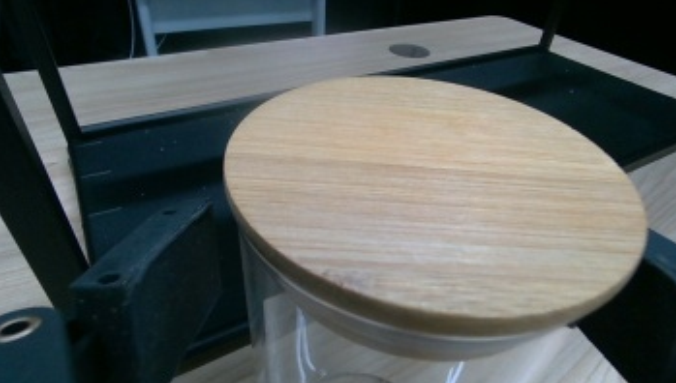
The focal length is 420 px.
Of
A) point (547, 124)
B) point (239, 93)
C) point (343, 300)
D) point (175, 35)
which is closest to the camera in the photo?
point (343, 300)

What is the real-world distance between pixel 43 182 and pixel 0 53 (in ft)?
6.99

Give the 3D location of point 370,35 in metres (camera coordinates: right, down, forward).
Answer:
(0.043, -0.204, 0.553)

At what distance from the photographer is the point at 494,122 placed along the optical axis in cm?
7.1

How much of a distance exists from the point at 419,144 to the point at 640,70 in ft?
1.91

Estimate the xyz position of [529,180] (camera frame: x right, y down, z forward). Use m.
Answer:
(0.027, -0.001, 0.058)

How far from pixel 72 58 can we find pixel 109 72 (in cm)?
176.7

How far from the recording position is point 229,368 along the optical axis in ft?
0.57

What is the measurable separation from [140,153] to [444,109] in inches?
9.57

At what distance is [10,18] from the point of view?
164.7cm

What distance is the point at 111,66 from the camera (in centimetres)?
41.4

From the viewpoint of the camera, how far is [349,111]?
0.273 ft

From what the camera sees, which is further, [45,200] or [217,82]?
[217,82]

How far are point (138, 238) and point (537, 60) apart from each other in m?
0.49

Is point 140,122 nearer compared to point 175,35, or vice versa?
point 140,122

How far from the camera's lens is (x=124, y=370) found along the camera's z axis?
6.4cm

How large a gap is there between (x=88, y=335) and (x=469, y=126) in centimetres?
6.7

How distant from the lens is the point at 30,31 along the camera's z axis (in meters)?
0.23

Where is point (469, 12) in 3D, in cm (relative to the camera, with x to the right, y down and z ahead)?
(45.7, -62.1, 145.8)

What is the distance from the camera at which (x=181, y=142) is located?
0.934ft

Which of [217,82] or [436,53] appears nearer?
[217,82]

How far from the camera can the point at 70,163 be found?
26.1 cm

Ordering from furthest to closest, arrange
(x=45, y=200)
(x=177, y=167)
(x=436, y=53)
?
(x=436, y=53) > (x=177, y=167) > (x=45, y=200)
